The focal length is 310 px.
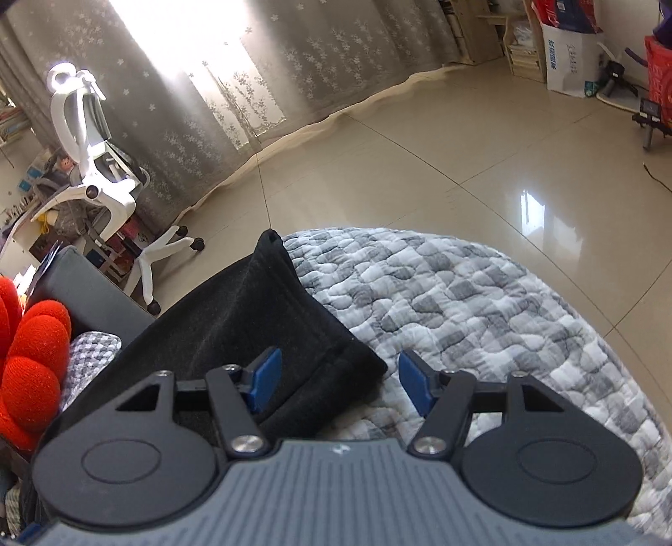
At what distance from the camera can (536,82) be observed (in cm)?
109.0

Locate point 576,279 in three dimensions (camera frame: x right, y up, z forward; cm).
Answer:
(50.8, -0.2, 52.8)

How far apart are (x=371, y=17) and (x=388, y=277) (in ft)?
5.662

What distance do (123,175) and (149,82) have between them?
2.188ft

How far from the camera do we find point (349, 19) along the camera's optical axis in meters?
1.224

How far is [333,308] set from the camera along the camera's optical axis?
9.15 inches

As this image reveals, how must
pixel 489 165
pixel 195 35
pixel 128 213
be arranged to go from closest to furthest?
1. pixel 489 165
2. pixel 128 213
3. pixel 195 35

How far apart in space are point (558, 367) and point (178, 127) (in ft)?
6.067

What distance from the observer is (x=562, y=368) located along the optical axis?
0.462ft

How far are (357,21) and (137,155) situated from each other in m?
1.418

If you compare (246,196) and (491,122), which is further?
(246,196)

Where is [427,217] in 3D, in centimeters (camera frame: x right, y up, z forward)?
(24.7, 17.1, 83.9)

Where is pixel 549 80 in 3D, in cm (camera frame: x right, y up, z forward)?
(95.9, 90.7, 96.2)

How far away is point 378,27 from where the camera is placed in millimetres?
1282

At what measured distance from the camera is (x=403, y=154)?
110.1 centimetres

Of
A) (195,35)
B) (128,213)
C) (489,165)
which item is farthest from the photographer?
(195,35)

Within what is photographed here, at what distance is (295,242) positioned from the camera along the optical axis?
0.318 m

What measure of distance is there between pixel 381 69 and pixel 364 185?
0.934m

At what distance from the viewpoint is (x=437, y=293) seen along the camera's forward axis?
0.207m

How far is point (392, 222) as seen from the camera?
89.1cm

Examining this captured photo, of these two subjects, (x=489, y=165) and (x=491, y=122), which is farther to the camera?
(x=491, y=122)

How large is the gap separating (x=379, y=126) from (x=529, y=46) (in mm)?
925

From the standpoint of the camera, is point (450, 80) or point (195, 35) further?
point (450, 80)
